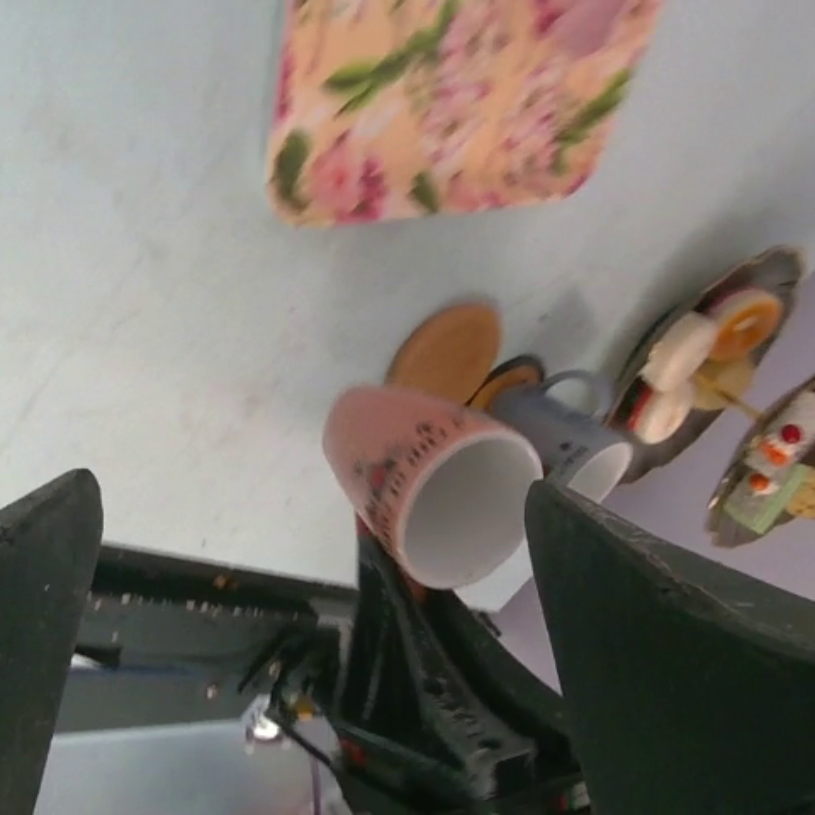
Determine how far the end effector tips are from the small pink-orange mug.
Answer: 0.124 m.
